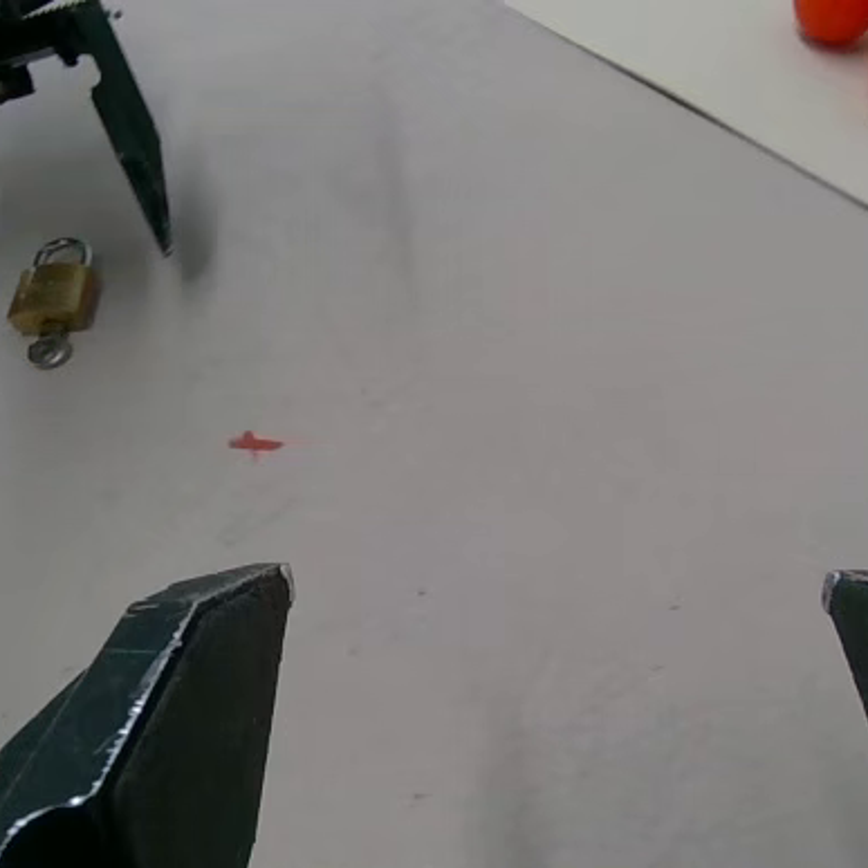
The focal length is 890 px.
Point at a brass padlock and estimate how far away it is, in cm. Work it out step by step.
Position in the image: (59, 292)
Edge pixels: (19, 288), (93, 315)
Size in the image = √((93 - 19)² + (315 - 288)²) = 79 px
Real size ≈ 2.4 cm
Distance from the camera = focal length · real size / size in the image = 890 · 2.4 / 79 = 27.0 cm
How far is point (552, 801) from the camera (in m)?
0.19
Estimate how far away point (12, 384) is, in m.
0.27
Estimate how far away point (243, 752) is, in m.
0.08
